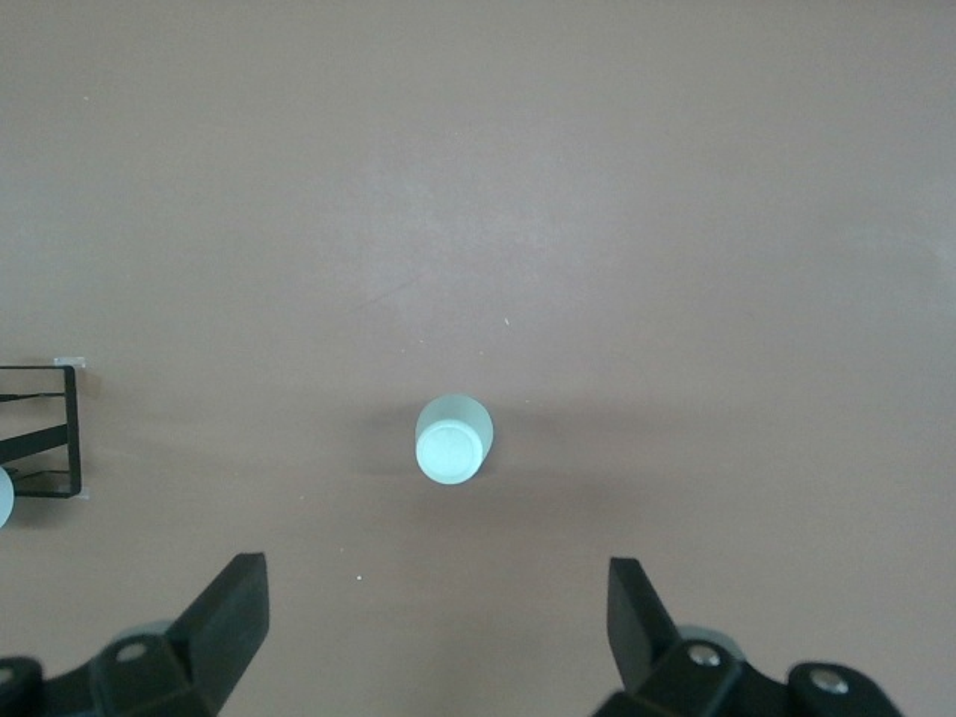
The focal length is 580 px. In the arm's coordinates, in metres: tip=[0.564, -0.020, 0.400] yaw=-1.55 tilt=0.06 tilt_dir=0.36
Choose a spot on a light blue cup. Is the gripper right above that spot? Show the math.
Light blue cup: pixel (453, 432)
Going straight down, the gripper lands at: (474, 395)
Error right in the image ≈ -0.016 m
Error up in the image ≈ -0.021 m
Image right, in the arm's axes = (cos(yaw), sin(yaw)) = (cos(-1.55), sin(-1.55)) = (0.021, -1.000)
Image up, in the arm's axes = (-sin(yaw), cos(yaw)) = (1.000, 0.021)
Move = error right × image right + error up × image up = -0.016 × (0.021, -1.000) + (-0.021) × (1.000, 0.021) = (-0.021, 0.016) m
Target = tip + move = (0.564, -0.020) + (-0.021, 0.016) = (0.543, -0.004) m
Distance to move = √((-0.021)² + 0.016²) = 0.026 m
Lined up (within 0.02 m)? 0.026 ≥ 0.02, so no
